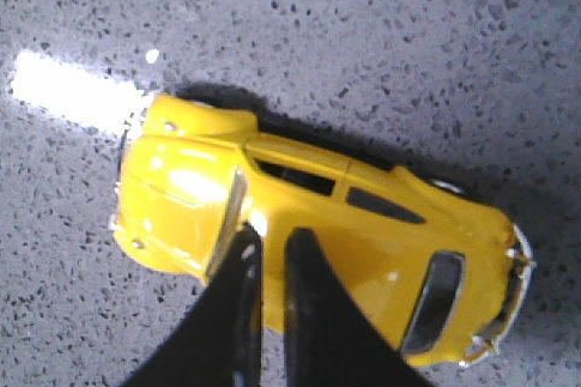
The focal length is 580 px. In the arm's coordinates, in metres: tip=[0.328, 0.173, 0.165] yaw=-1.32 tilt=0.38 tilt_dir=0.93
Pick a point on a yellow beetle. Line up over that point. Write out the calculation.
Yellow beetle: pixel (435, 265)
Spot straight below the gripper: (312, 212)
Offset right in the picture ≈ 0.033 m
Offset up in the picture ≈ -0.003 m
Picture right, in the arm's axes = (cos(yaw), sin(yaw)) = (cos(-1.32), sin(-1.32)) = (0.248, -0.969)
Picture up, in the arm's axes = (-sin(yaw), cos(yaw)) = (0.969, 0.248)
Move = offset right × picture right + offset up × picture up = 0.033 × (0.248, -0.969) + (-0.003) × (0.969, 0.248) = (0.005, -0.033) m
Goal = tip + move = (0.328, 0.173) + (0.005, -0.033) = (0.333, 0.140) m
Length of the move = √(0.005² + (-0.033)²) = 0.033 m
Already lined up (within 0.02 m)? 0.033 ≥ 0.02, so no
